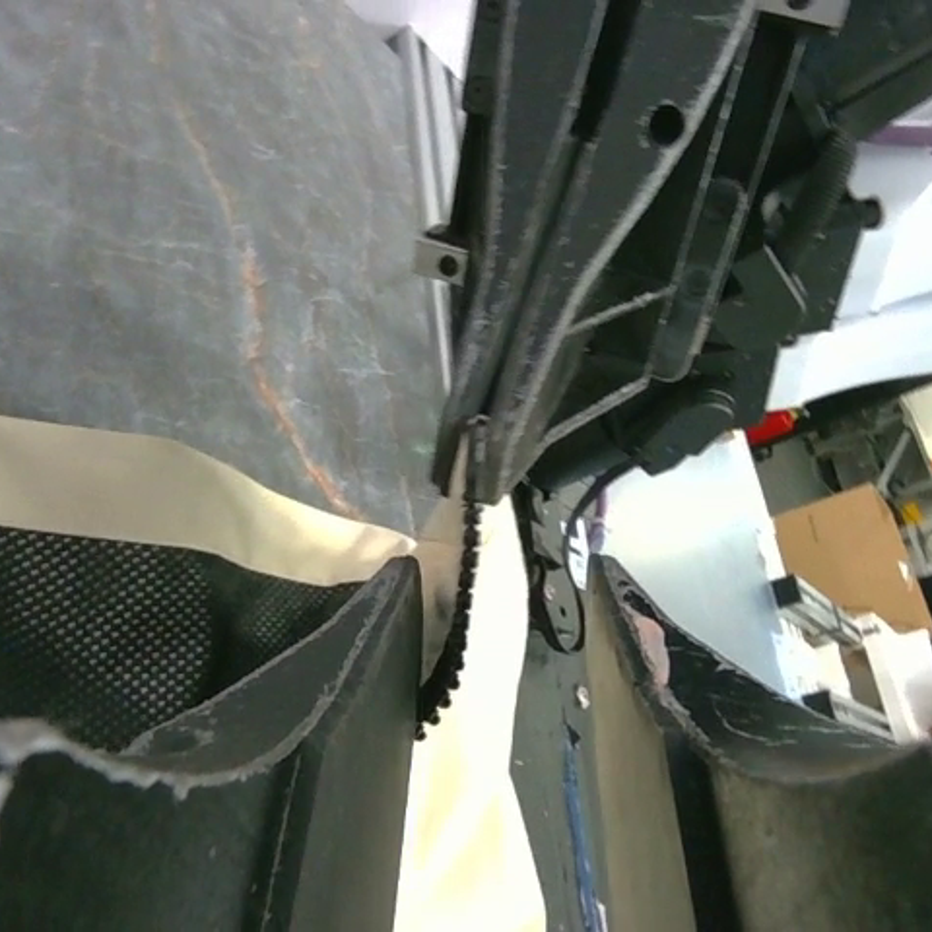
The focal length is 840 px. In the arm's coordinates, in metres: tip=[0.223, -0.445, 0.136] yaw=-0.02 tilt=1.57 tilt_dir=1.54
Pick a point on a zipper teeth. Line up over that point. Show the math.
Zipper teeth: pixel (455, 622)
Spot straight below the gripper: (116, 736)
Offset right in the picture ≈ -0.007 m, ignoring height (the point only appears right of the landing spot because of the viewpoint)
Offset up in the picture ≈ -0.011 m, ignoring height (the point only appears above the landing spot because of the viewpoint)
Picture right, in the arm's axes = (cos(yaw), sin(yaw)) = (cos(-0.02), sin(-0.02)) = (1.000, -0.020)
Picture up, in the arm's axes = (-sin(yaw), cos(yaw)) = (0.020, 1.000)
Move = offset right × picture right + offset up × picture up = -0.007 × (1.000, -0.020) + (-0.011) × (0.020, 1.000) = (-0.007, -0.011) m
Target = tip + move = (0.223, -0.445) + (-0.007, -0.011) = (0.216, -0.456) m
Distance to move = √((-0.007)² + (-0.011)²) = 0.013 m
Lined up already (within 0.02 m)? 0.013 < 0.02, so yes
